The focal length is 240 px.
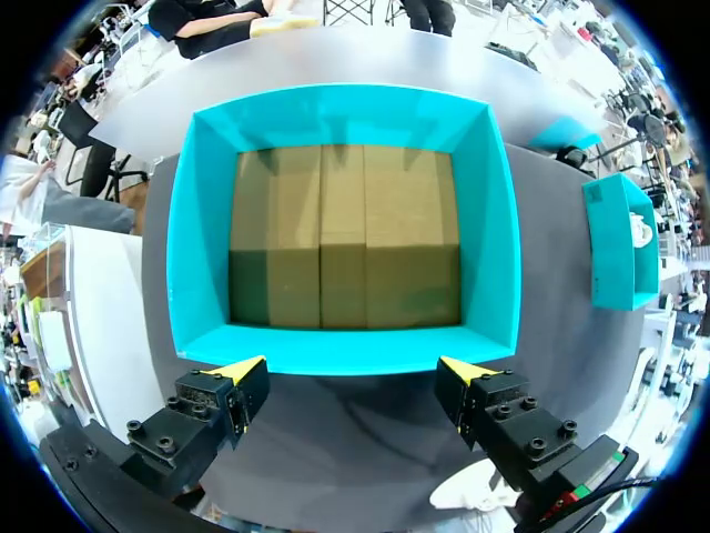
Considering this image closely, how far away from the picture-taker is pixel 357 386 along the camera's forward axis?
0.337 meters

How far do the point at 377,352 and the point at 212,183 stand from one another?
30.5 cm

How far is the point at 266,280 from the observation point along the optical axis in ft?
1.082

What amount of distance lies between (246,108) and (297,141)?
4.30 inches

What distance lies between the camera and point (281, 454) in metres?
0.337

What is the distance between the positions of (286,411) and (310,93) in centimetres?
46.2

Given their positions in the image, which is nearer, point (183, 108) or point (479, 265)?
point (479, 265)

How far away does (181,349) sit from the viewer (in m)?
0.198

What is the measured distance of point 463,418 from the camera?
0.071 meters

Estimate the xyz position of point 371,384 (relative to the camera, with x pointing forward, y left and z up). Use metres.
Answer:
(0.337, -0.028, -0.176)

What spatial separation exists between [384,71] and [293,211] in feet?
1.733

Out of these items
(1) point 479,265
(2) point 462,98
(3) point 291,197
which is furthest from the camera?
(3) point 291,197

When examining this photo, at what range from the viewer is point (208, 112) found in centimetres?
20.0

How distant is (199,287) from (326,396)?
25.1 centimetres

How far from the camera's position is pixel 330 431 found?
0.337 m

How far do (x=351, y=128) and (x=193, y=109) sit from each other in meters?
0.644

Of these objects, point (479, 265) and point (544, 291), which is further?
point (544, 291)

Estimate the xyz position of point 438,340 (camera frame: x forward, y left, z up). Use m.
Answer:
(0.265, -0.104, -0.083)

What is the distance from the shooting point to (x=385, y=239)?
331 mm

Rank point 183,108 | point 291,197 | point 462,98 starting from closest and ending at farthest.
point 462,98
point 291,197
point 183,108

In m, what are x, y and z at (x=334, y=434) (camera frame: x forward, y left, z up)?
(0.337, 0.033, -0.283)

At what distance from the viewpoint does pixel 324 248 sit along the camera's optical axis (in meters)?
0.330

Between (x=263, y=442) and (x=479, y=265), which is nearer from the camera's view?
(x=479, y=265)
